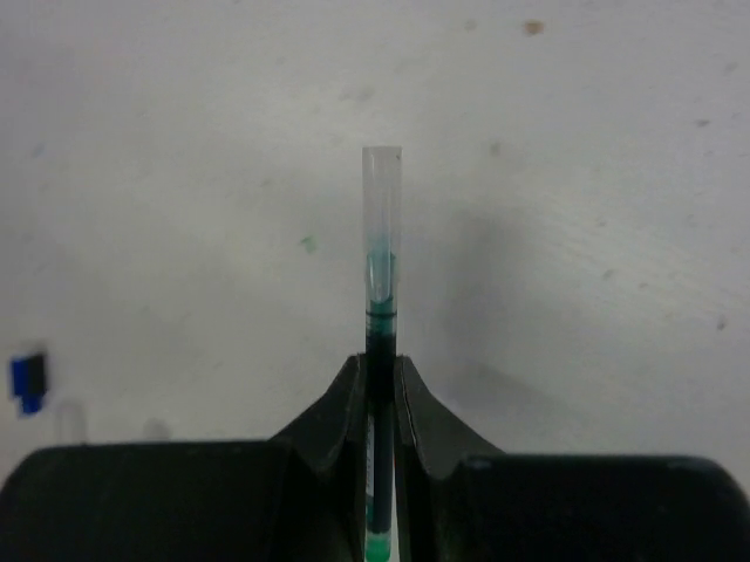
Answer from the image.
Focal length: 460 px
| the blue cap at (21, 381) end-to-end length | 3.5 cm |
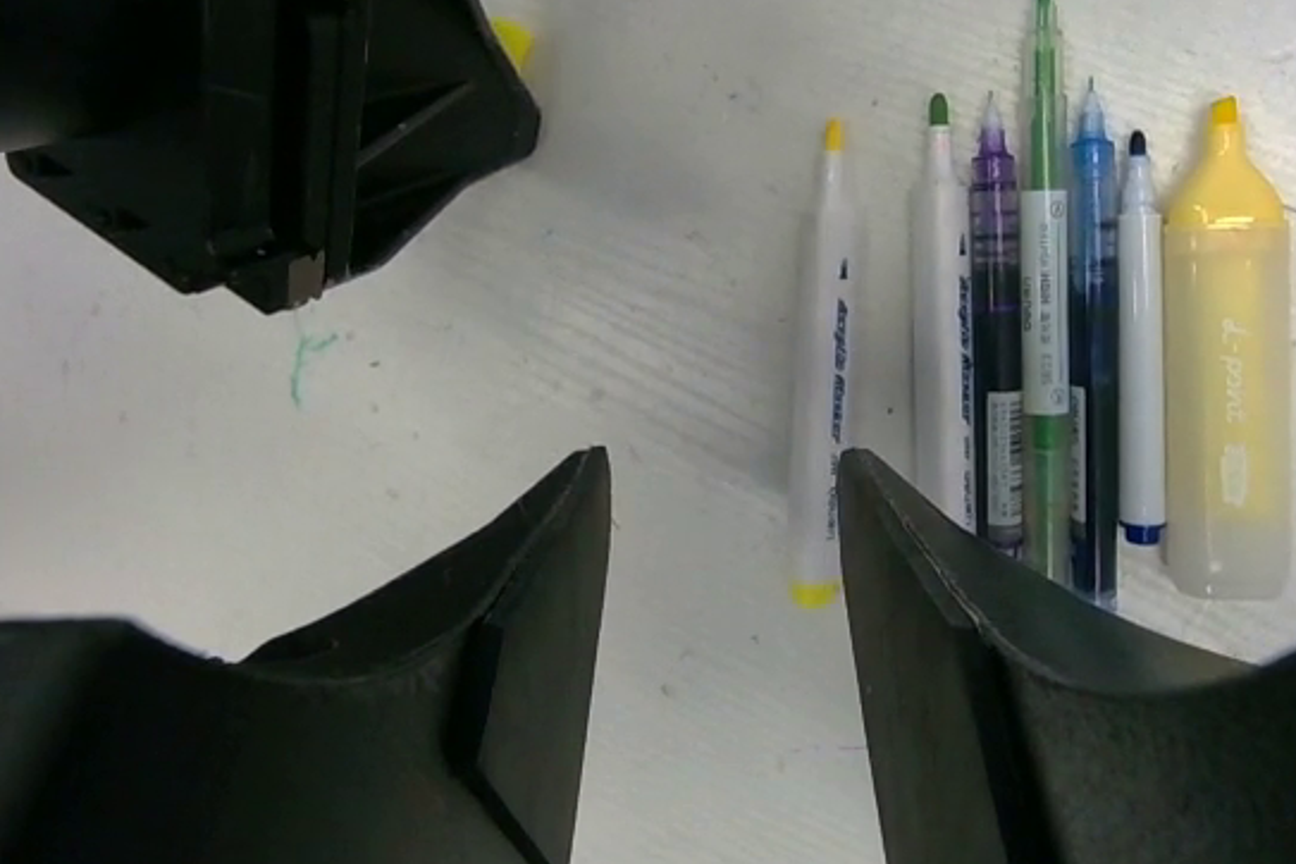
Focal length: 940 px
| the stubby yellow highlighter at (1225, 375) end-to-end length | 10.7 cm |
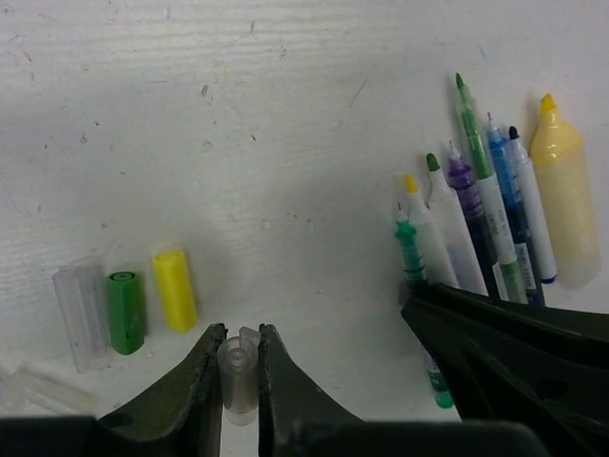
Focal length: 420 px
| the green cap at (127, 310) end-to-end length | 3.3 cm |
